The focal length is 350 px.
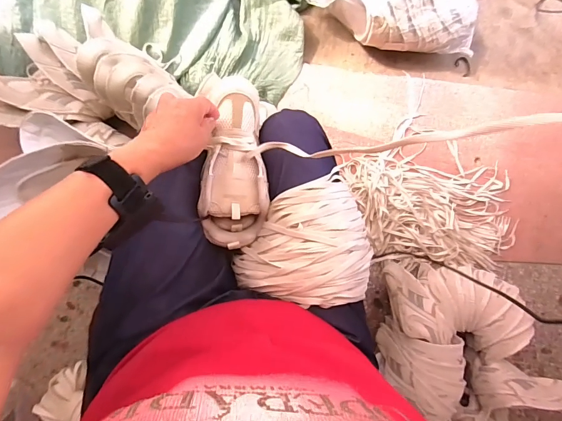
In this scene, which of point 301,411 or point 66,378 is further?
point 66,378

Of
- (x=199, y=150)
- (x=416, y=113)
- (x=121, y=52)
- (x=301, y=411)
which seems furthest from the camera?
(x=416, y=113)

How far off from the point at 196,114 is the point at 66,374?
0.45 m

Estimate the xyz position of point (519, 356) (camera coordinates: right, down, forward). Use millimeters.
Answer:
(672, 410, 962)

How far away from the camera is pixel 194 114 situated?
376mm

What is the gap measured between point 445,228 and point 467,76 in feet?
1.52

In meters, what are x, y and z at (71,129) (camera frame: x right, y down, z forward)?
(-0.344, -0.134, 0.589)

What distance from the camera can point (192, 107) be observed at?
1.224 ft

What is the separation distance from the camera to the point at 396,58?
956mm

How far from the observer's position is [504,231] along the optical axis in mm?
941

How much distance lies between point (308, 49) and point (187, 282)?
28.63 inches

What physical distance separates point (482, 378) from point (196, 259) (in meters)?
0.73

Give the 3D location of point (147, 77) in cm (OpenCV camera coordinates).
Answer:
(-25.5, -25.7, 67.3)

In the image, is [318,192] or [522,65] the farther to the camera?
[522,65]

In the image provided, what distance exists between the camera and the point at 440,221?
900 mm

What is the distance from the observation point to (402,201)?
863 mm

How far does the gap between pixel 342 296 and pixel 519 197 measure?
813mm

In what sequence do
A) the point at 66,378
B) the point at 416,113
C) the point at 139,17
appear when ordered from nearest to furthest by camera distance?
the point at 66,378, the point at 139,17, the point at 416,113

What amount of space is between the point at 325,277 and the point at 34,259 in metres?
0.28

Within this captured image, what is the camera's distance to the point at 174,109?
1.217ft

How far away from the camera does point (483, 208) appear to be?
941mm

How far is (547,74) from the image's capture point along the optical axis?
0.99 metres

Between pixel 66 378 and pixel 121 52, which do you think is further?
pixel 121 52
